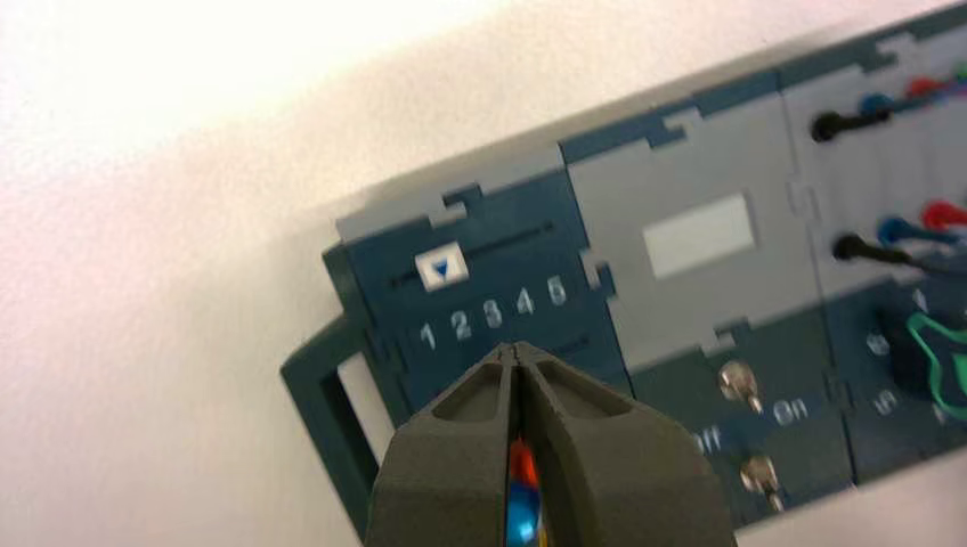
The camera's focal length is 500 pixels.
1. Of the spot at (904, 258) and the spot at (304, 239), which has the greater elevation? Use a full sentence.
Of the spot at (904, 258) and the spot at (304, 239), the spot at (904, 258) is higher.
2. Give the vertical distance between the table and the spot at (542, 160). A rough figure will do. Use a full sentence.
Measured up from the table, the spot at (542, 160) is at 9 cm.
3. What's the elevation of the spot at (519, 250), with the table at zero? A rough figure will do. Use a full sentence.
Measured up from the table, the spot at (519, 250) is at 9 cm.
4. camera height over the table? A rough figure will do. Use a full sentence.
The lens's height over the table is 30 cm.
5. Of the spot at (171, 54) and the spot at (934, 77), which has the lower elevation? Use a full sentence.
Of the spot at (171, 54) and the spot at (934, 77), the spot at (171, 54) is lower.
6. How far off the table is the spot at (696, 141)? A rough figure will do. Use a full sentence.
Relative to the table, the height of the spot at (696, 141) is 9 cm.
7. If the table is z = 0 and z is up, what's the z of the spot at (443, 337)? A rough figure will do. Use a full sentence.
Relative to the table, the height of the spot at (443, 337) is 9 cm.
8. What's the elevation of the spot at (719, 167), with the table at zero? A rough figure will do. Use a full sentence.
The spot at (719, 167) is 9 cm above the table.
